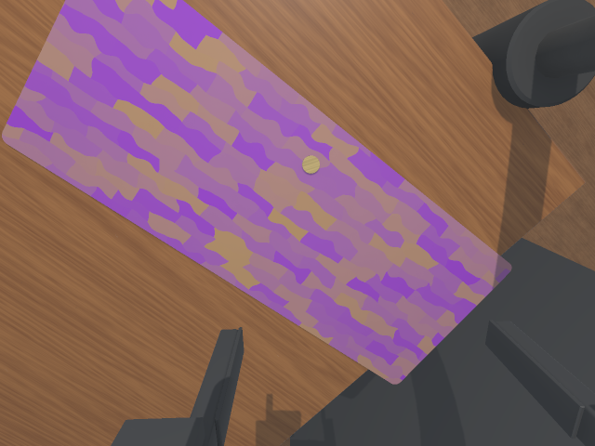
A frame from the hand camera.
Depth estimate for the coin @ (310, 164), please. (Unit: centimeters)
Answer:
Looks like 31.8 cm.
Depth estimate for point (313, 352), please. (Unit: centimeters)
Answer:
Looks like 38.9 cm.
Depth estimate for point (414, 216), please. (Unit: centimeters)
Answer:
Looks like 34.0 cm.
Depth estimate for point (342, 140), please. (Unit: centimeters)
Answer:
Looks like 31.4 cm.
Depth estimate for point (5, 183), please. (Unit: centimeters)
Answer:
Looks like 31.7 cm.
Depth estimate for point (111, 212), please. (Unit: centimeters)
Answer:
Looks like 33.0 cm.
